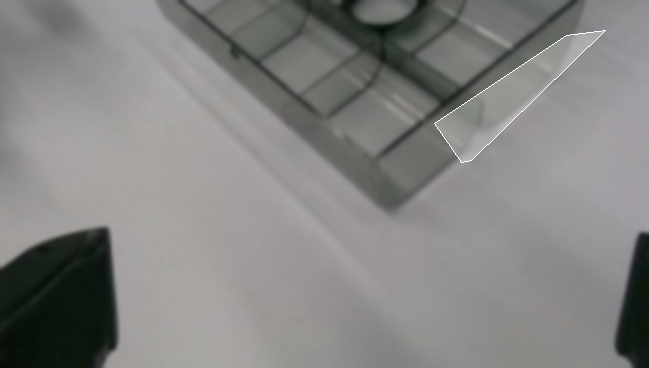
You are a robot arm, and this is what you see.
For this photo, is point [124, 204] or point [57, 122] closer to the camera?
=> point [124, 204]
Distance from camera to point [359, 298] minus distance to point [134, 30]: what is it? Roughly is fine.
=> Depth difference is -5 in.
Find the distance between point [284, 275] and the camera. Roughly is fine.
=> I'd say 9 in.
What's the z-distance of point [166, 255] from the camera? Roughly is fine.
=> 9 in or so.
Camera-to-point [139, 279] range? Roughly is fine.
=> Around 9 in.
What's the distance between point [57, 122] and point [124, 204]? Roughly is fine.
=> Estimated: 3 in.
